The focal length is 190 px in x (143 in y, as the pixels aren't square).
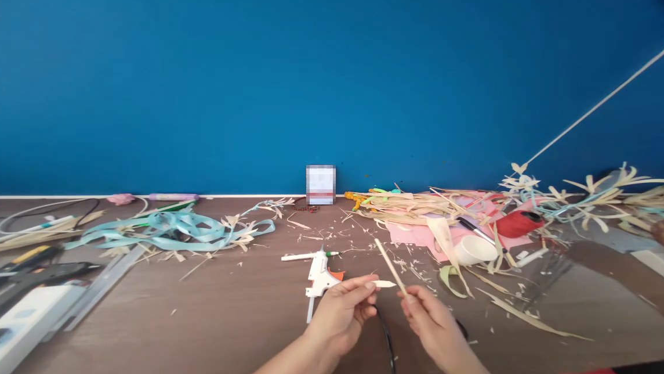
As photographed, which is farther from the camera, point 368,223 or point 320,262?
point 368,223

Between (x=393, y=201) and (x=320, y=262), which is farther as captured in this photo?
(x=393, y=201)

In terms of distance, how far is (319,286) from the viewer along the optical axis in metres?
0.338

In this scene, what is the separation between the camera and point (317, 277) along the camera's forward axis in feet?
1.153

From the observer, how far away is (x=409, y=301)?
25.6cm

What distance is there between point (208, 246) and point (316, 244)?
0.225m

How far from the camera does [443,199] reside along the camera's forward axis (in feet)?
1.747

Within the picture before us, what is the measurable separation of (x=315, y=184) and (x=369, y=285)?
0.308 meters

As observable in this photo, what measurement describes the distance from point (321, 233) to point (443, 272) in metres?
0.286

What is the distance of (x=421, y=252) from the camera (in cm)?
42.0

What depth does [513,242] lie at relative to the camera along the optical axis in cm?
45.0

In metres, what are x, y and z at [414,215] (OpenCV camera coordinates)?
(0.223, 0.103, 0.491)

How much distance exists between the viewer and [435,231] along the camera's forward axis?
1.477ft

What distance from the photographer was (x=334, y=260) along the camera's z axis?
1.321 feet

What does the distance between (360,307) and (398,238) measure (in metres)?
0.231

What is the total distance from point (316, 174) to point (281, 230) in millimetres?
203

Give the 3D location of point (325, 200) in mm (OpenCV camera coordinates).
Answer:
(-18, 52, 536)

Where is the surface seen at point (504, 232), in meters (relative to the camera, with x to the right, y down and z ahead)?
(0.456, 0.158, 0.463)

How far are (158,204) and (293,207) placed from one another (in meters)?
0.349

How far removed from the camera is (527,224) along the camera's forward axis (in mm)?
417

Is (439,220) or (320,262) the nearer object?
(320,262)
